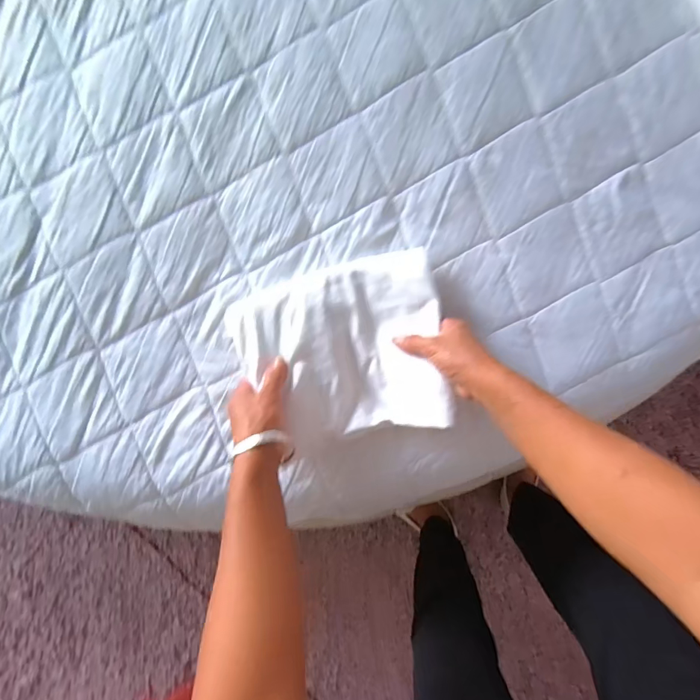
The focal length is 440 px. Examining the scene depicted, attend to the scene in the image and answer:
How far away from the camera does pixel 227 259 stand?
0.543 m

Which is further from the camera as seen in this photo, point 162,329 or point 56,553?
point 56,553

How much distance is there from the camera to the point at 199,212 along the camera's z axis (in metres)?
0.535

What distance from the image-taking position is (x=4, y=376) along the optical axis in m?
0.540

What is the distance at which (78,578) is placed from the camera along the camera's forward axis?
1069 mm

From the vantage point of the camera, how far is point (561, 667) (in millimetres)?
1062

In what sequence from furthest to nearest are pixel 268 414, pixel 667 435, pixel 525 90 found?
pixel 667 435 > pixel 525 90 > pixel 268 414

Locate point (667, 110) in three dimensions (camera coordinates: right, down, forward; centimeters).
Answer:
(38.3, -28.9, 52.6)

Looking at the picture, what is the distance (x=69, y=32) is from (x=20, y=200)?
21.2 cm

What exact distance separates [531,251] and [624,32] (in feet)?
0.897

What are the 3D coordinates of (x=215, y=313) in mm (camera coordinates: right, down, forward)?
(-168, -46, 546)

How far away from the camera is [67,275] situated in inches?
20.97

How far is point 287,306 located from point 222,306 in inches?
3.47

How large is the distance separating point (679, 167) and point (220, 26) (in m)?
0.580

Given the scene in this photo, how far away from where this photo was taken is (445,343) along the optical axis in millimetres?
458

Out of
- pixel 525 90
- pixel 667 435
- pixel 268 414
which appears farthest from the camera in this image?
pixel 667 435

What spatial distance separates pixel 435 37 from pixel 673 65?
0.931ft

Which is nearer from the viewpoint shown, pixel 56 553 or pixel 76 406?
pixel 76 406

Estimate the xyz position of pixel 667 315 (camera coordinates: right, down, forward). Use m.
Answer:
(0.397, -0.043, 0.546)

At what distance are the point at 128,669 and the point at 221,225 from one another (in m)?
1.164

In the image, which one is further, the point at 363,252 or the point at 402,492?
the point at 402,492

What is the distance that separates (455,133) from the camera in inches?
20.71

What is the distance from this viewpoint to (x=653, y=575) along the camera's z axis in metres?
0.313
